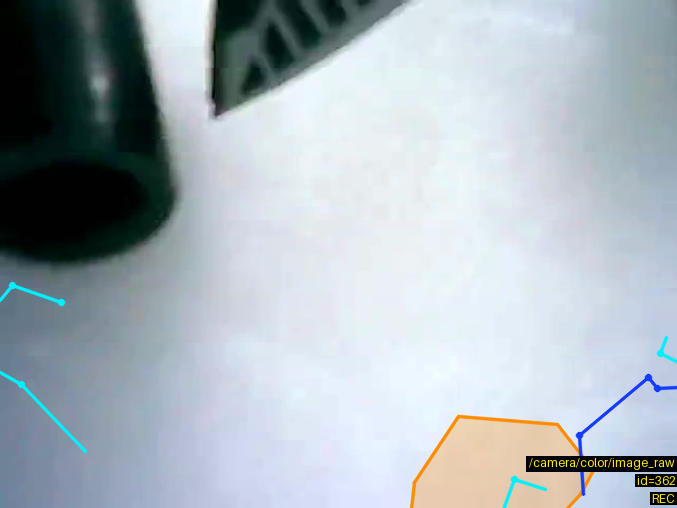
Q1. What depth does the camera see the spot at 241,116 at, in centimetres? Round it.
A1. 12 cm.

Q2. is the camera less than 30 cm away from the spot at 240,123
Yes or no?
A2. Yes.

